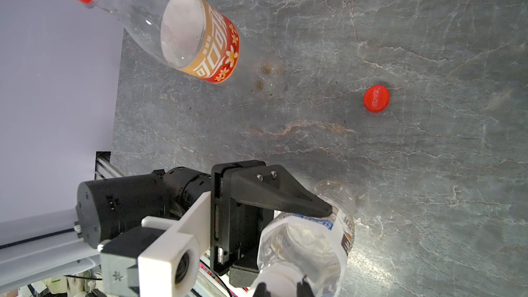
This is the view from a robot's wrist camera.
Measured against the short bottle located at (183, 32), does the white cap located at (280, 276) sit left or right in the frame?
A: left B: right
B
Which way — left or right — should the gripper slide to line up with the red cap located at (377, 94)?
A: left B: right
B
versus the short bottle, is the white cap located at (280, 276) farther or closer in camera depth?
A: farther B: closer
B
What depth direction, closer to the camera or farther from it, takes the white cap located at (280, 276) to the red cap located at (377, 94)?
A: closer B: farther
B
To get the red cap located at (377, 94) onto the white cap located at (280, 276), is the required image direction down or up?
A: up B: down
B
